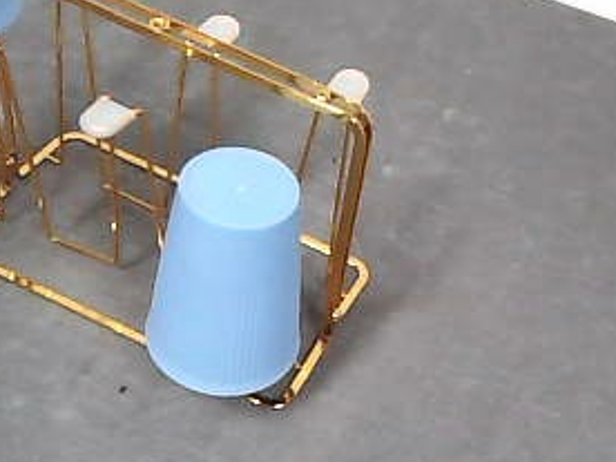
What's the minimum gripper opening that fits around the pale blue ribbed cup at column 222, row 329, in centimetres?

6.8

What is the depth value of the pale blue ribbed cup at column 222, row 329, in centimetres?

48.3

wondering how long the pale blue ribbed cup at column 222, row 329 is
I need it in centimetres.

12.5

